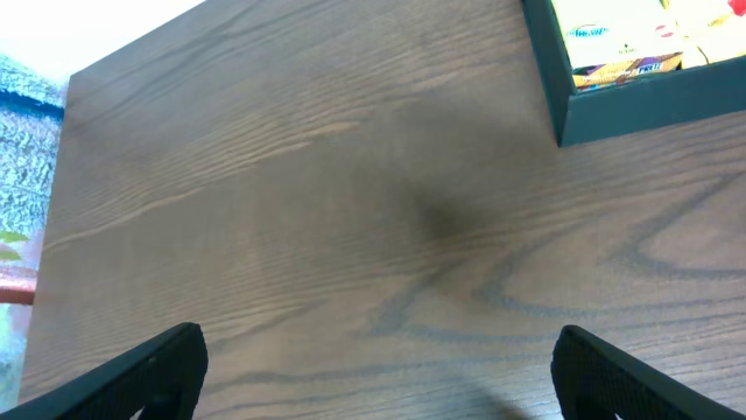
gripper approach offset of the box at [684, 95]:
8.6 inches.
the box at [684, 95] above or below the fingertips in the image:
Above.
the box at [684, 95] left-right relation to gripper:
Right.
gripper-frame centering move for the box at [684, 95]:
Right: 9.0 inches / up: 1.0 inches.
